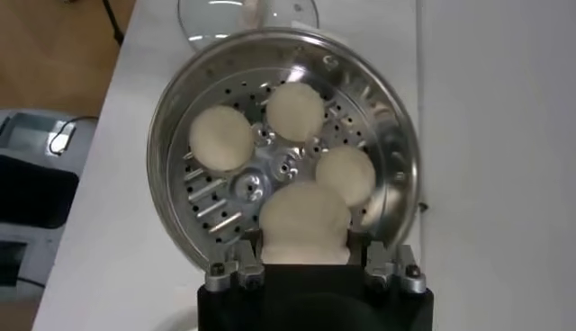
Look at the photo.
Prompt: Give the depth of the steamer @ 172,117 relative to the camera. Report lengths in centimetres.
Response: 32.8

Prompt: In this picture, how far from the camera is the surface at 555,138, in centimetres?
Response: 42.2

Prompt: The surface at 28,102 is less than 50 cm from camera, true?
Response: no

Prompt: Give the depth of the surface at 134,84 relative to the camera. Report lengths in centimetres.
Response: 51.6

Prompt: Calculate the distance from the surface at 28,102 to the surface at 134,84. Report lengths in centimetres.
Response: 102.1

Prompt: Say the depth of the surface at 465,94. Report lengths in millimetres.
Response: 554

